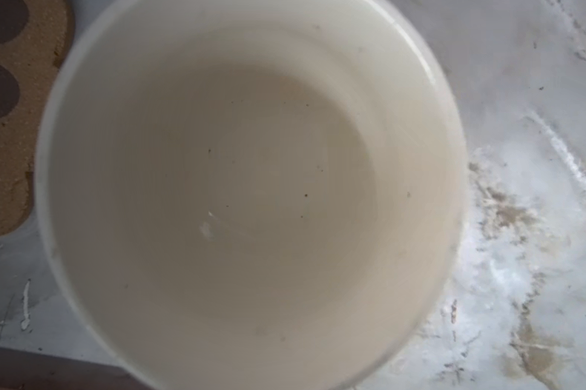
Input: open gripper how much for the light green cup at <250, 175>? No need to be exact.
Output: 81 mm
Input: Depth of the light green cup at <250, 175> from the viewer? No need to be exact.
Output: 192 mm
